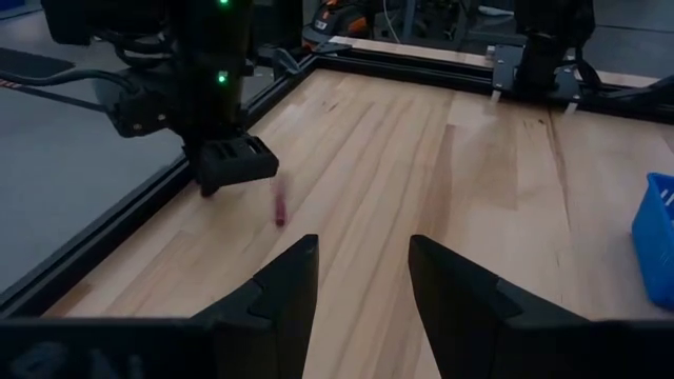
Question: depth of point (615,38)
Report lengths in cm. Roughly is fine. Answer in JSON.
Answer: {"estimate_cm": 330}

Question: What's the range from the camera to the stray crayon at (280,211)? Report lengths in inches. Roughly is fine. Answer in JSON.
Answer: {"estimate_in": 14}

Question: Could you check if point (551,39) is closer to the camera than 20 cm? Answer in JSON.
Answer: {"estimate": false}

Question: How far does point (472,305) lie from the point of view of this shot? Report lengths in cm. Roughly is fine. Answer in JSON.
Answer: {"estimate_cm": 7}

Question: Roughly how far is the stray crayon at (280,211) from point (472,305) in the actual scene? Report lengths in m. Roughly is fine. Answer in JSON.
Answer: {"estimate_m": 0.29}

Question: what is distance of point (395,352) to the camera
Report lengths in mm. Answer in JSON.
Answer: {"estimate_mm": 240}

